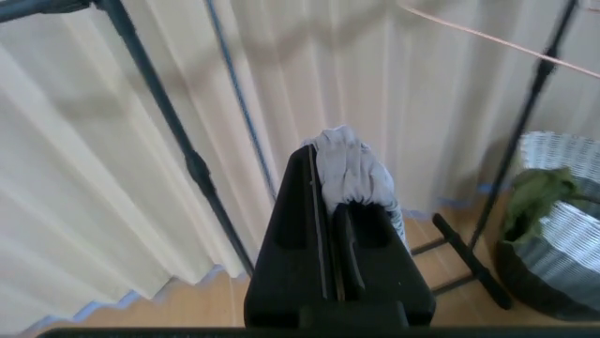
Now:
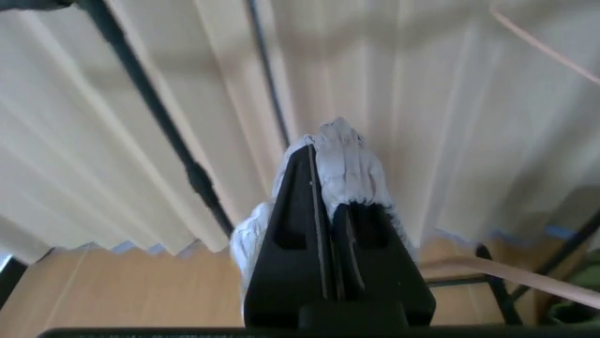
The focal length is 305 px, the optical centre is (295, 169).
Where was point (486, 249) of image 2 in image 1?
[440, 216]
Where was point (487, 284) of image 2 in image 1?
[448, 243]
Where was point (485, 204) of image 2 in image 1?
[429, 173]
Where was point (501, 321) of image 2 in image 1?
[467, 271]
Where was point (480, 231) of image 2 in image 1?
[430, 202]
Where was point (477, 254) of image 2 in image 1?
[435, 223]
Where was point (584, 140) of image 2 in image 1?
[485, 102]
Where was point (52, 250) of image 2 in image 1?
out of view
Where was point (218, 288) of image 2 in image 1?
[205, 319]
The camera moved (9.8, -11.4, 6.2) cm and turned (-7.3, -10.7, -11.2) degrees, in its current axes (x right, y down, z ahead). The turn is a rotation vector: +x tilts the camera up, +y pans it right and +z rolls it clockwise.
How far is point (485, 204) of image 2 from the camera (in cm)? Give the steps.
Match in image 1: (429, 173)
Lens distortion: small
With the camera's turn undone = (429, 173) rotated by (7.3, 10.7, 11.2) degrees = (504, 167)
Disparity in y = 167 − 204 = -37 px
Pixels from centre = 167 − 169 = -2 px
Depth = (focal length × move down − pixels from centre × move ahead) ÷ disparity = (305 × (-11.4) − (-2) × 6.2) ÷ (-37) = (-3477 − (-12.4)) ÷ (-37) = -3464.6 ÷ (-37) = 93.6 cm
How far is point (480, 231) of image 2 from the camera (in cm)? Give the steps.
Match in image 1: (430, 202)
Lens distortion: small
With the camera's turn undone = (430, 202) rotated by (7.3, 10.7, 11.2) degrees = (496, 198)
Disparity in y = 198 − 231 = -33 px
Pixels from centre = 198 − 169 = 29 px
Depth = (focal length × move down − pixels from centre × move ahead) ÷ disparity = (305 × (-11.4) − 29 × 6.2) ÷ (-33) = (-3477 − 179.8) ÷ (-33) = -3656.8 ÷ (-33) = 110.8 cm
